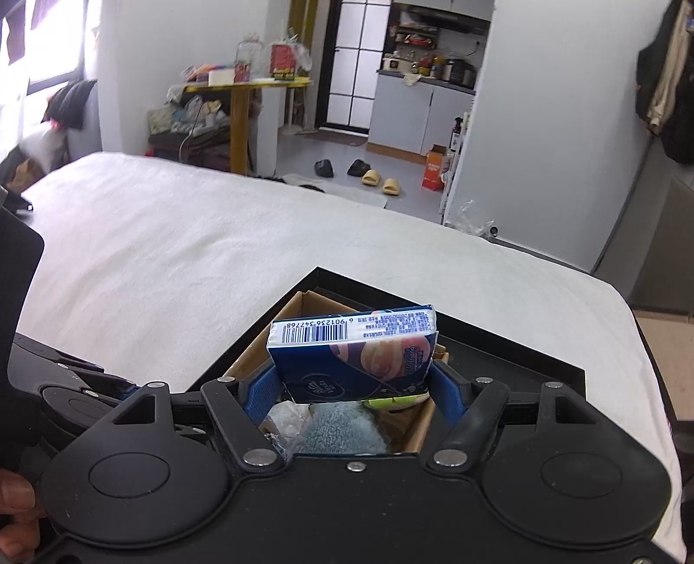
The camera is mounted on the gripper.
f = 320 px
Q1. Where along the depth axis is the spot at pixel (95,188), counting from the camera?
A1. Estimated at 620 mm.

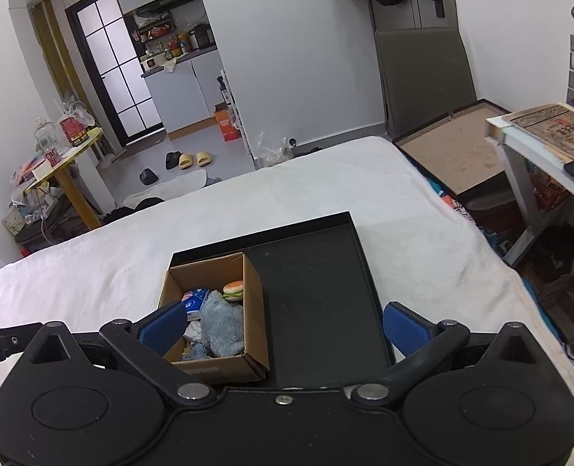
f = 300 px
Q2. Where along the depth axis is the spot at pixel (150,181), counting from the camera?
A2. Estimated at 1956 mm.

